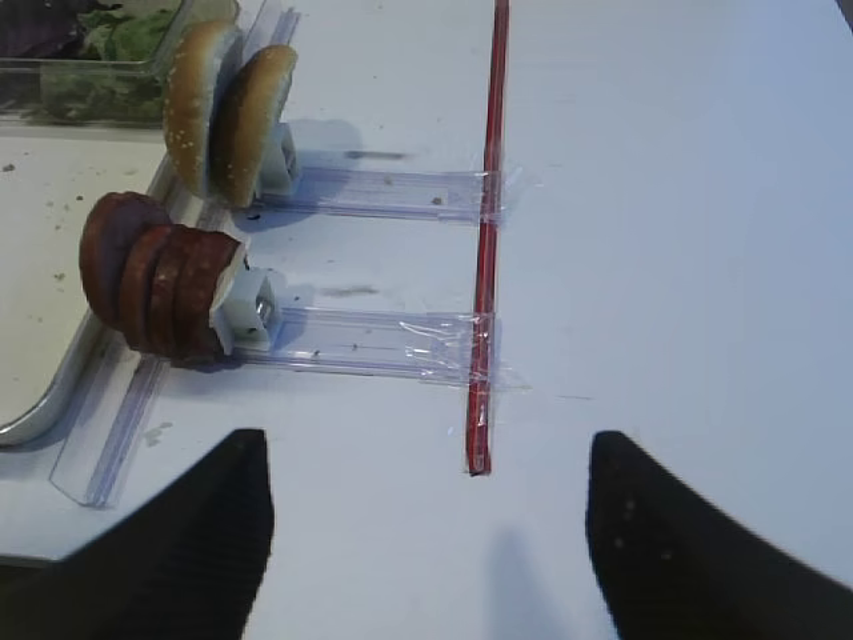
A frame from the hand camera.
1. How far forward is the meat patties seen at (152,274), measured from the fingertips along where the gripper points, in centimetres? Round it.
16 cm
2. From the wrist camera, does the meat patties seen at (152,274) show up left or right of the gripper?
left
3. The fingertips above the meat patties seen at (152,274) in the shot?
no
